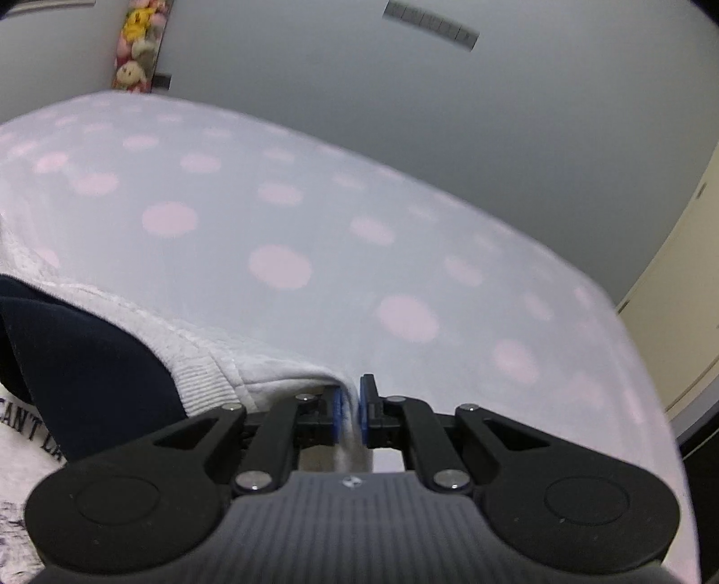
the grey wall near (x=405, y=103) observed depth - 1357 millimeters.
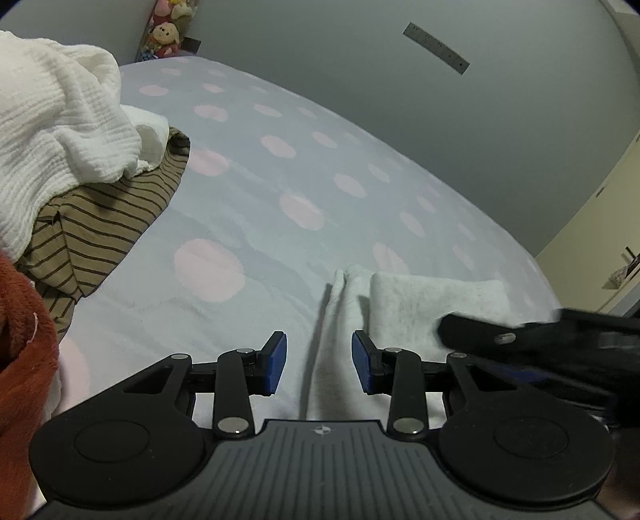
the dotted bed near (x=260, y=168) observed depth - 422 millimeters.
